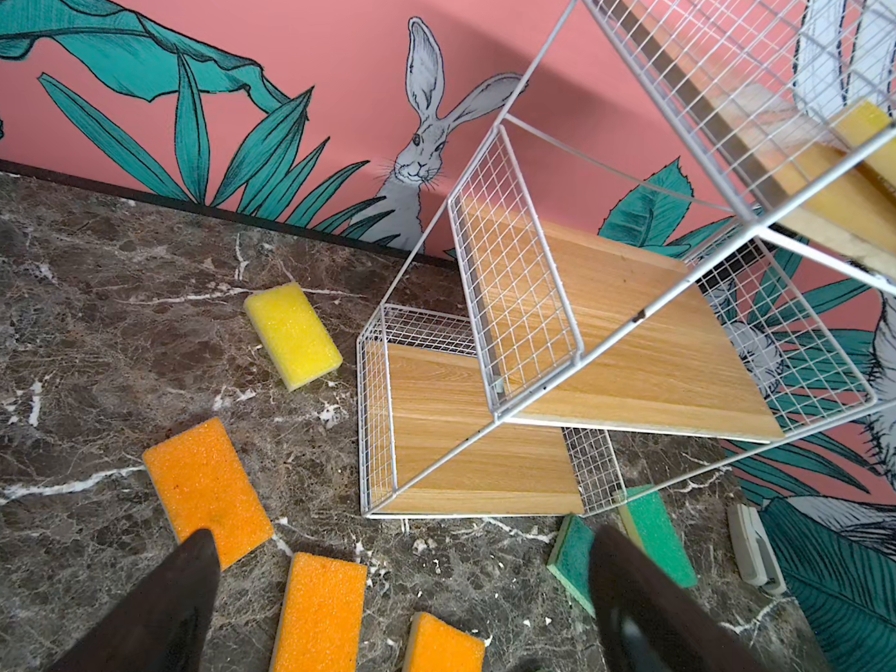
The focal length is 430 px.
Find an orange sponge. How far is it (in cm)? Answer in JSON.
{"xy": [209, 496], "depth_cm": 38.2}
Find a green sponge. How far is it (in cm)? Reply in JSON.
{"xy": [647, 522], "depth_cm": 57.6}
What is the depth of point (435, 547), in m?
0.462
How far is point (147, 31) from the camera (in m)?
0.427
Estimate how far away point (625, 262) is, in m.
0.432
